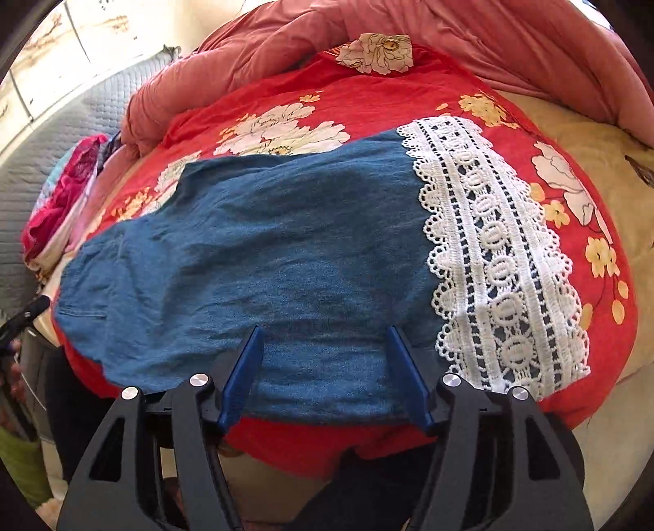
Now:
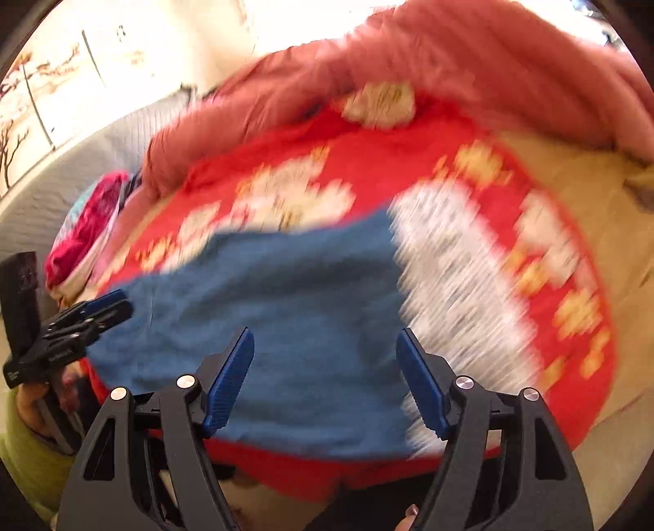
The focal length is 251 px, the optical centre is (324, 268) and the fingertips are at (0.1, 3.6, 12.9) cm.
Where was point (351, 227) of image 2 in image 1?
[351, 147]
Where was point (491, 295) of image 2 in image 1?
[518, 226]
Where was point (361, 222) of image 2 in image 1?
[363, 143]
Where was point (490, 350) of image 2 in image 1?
[524, 285]
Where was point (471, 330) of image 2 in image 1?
[501, 261]
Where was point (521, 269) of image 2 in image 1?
[544, 204]
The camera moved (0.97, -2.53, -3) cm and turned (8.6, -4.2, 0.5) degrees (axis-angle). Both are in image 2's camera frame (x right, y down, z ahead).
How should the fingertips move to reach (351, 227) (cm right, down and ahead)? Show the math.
In image 1: (351, 147)
Lens distortion: too large to triangulate
Estimated depth ≈ 22.3 cm
Right of the camera = (x - centre x) × depth / focal length = (351 - 324) × 22.3 / 251 = 2.4 cm
Down from the camera = (y - centre y) × depth / focal length = (227 - 268) × 22.3 / 251 = -3.6 cm
Offset = (right, down, depth) - fingertips = (2.4, -3.6, 22.3) - (0.1, 3.6, 12.9) = (2.3, -7.2, 9.4) cm
Is that point where the fingertips would close? no
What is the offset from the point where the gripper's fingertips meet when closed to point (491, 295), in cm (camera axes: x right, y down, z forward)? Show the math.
In image 1: (518, 226)
Lens distortion: too large to triangulate
Estimated depth ≈ 12.6 cm
Right of the camera ≈ 10.0 cm
Down from the camera ≈ 1.7 cm
Offset = (right, down, depth) - fingertips = (10.0, 1.7, 12.6) - (0.1, 3.6, 12.9) = (9.9, -1.9, -0.3) cm
Is that point where the fingertips would close? no
